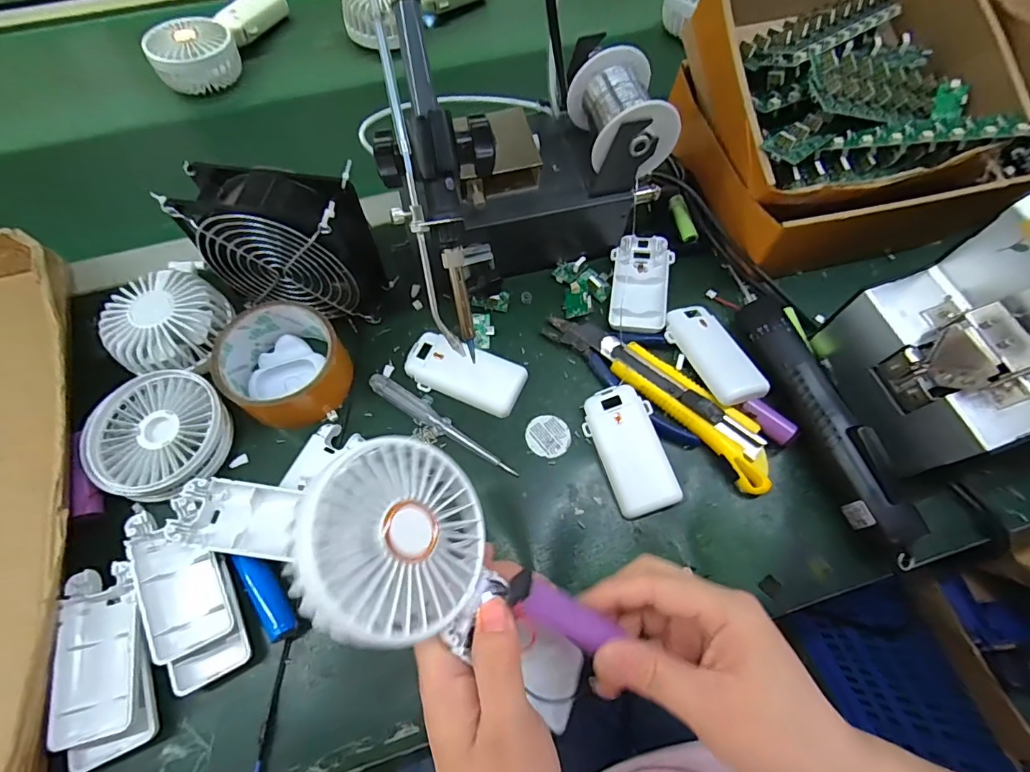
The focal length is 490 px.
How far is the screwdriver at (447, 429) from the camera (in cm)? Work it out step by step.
Opposite edges: (372, 375), (516, 476)
Actual size across the line of sight ≈ 13.4 cm
Size in the image = √((516 - 372)² + (476 - 375)²) = 176 px
Distance = focal length × actual size / size in the image = 490 × 13.4 / 176 = 37.3 cm
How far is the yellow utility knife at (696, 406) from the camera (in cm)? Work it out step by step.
Opposite edges: (608, 335), (771, 488)
Actual size across the line of sight ≈ 17.0 cm
Size in the image = √((771 - 608)² + (488 - 335)²) = 224 px
Distance = focal length × actual size / size in the image = 490 × 17.0 / 224 = 37.2 cm
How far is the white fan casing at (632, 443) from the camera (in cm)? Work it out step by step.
Opposite edges: (603, 389), (651, 513)
Actual size across the line of sight ≈ 9.8 cm
Size in the image = √((651 - 603)² + (513 - 389)²) = 133 px
Distance = focal length × actual size / size in the image = 490 × 9.8 / 133 = 36.1 cm
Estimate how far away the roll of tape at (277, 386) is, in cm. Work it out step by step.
Opposite edges: (210, 366), (354, 367)
Actual size across the line of sight ≈ 11.0 cm
Size in the image = √((354 - 210)² + (367 - 366)²) = 144 px
Distance = focal length × actual size / size in the image = 490 × 11.0 / 144 = 37.4 cm
